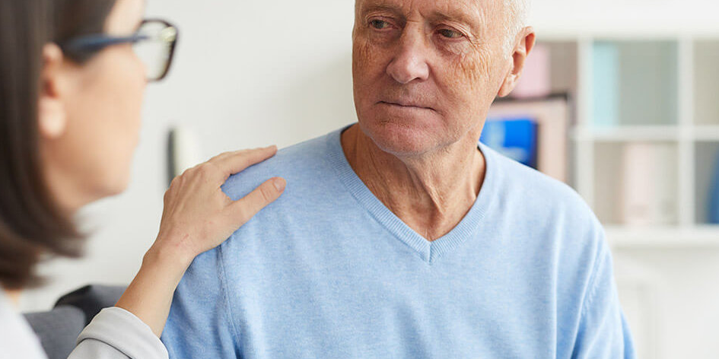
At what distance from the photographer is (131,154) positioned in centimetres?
75

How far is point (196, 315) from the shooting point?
102 centimetres

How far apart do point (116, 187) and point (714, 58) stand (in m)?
3.06

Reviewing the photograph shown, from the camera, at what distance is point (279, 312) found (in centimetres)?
108

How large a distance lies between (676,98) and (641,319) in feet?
3.09

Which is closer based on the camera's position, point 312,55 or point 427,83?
point 427,83

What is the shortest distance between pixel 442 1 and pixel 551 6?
2621 mm

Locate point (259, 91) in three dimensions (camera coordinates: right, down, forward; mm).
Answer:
(-470, -415, 3467)

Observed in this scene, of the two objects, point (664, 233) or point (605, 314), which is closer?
point (605, 314)

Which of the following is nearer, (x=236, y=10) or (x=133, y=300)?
(x=133, y=300)

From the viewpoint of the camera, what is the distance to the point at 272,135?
11.4ft

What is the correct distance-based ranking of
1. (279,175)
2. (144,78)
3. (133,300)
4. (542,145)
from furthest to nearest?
(542,145)
(279,175)
(133,300)
(144,78)

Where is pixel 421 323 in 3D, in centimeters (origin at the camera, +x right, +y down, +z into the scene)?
(9, 22, 110)

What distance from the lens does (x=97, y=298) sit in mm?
1460

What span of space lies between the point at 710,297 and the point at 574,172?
1112 millimetres

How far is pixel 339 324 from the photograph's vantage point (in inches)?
42.9

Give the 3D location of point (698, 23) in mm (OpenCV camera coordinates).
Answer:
(1586, -731, 3426)

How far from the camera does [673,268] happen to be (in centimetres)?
353

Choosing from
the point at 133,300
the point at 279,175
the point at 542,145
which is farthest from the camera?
the point at 542,145

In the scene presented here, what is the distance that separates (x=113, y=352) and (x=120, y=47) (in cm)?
43

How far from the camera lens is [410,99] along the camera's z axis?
1053mm

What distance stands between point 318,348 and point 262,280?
0.13m

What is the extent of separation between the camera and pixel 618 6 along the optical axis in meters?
3.46
